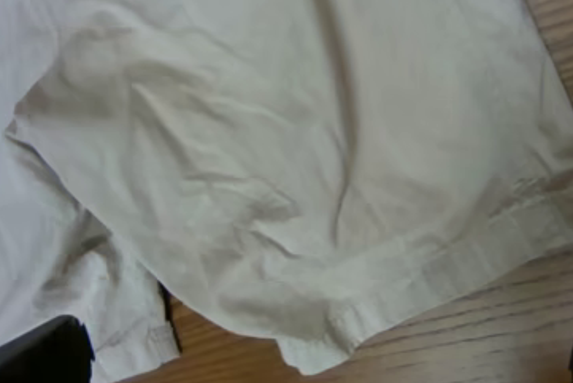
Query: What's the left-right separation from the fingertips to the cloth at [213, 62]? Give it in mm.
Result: Approximately 81mm left.
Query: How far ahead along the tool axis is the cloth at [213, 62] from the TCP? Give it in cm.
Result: 27.3cm.
